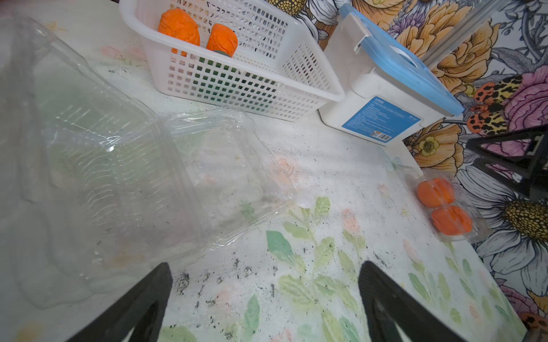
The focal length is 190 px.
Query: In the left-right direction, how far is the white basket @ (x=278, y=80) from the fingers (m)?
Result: 0.016 right
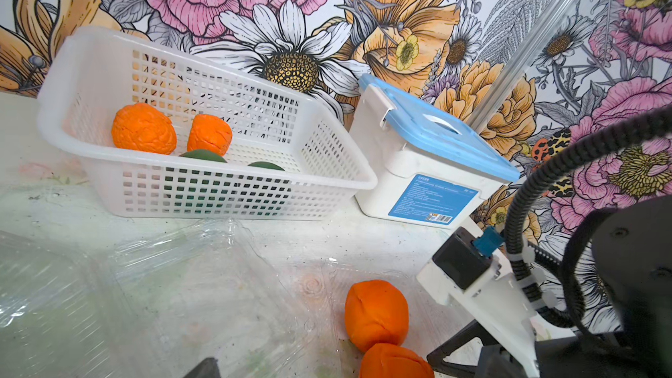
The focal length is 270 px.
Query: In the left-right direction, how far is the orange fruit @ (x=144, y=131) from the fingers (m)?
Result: 0.253 left
